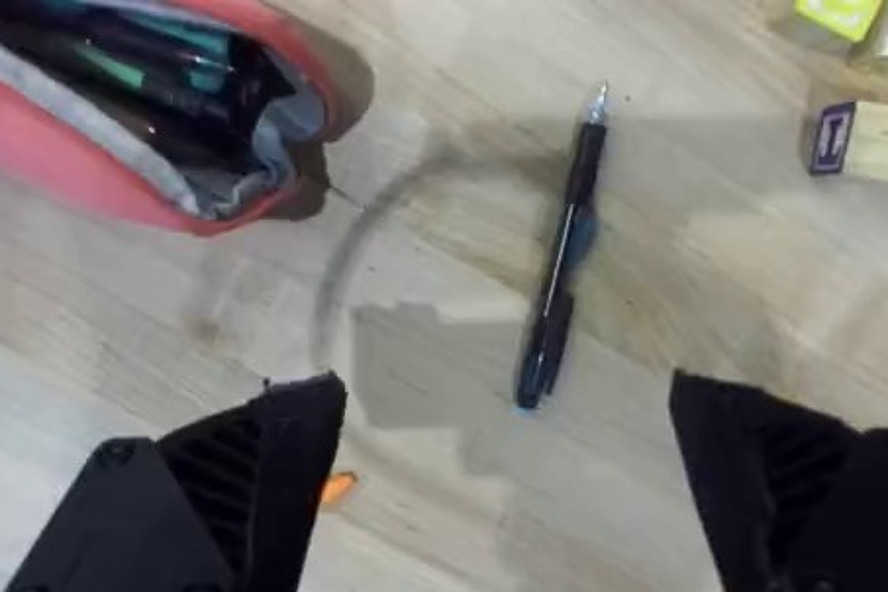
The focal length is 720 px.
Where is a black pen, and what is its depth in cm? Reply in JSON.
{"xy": [579, 222], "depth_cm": 30.9}
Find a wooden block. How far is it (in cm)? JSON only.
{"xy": [871, 134], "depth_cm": 28.4}
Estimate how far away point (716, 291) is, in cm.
32.5
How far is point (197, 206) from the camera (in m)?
0.231
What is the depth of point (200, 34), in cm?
26.4
